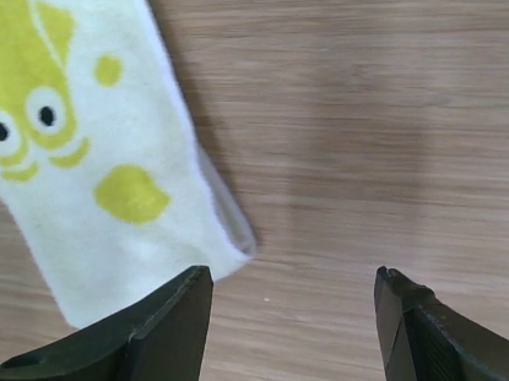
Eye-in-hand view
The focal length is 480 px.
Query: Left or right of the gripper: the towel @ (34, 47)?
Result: left
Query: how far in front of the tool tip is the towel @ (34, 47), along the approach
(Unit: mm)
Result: 124
